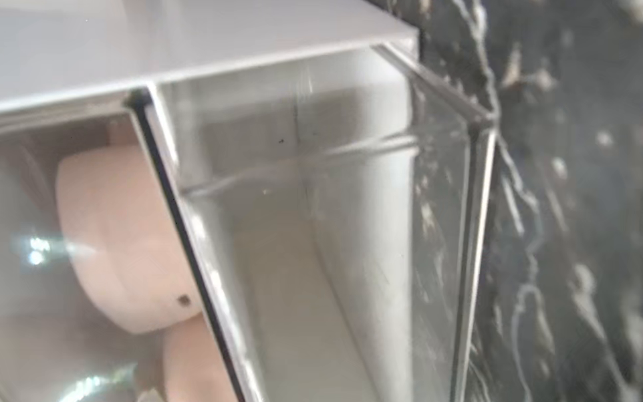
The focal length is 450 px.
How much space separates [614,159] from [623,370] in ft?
0.084

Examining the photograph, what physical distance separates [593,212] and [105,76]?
78 millimetres

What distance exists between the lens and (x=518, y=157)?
0.064 metres

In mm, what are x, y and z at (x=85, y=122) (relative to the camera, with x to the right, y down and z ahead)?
(-38, -12, 82)

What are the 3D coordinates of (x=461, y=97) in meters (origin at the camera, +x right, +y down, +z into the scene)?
(0.024, -0.017, 0.075)

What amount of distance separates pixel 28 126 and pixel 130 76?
0.017m

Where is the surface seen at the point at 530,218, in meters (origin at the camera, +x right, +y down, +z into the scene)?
(0.032, 0.003, 0.064)

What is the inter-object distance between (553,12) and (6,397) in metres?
0.121

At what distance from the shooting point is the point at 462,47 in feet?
0.237

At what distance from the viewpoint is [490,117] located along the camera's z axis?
6.9 centimetres

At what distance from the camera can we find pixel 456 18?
72 millimetres

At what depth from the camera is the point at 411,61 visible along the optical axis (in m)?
0.086

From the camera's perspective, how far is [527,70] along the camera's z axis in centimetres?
5.8

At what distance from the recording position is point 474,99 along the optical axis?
7.2 centimetres

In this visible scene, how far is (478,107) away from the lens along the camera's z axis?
0.234 feet

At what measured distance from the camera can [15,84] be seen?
0.083 metres
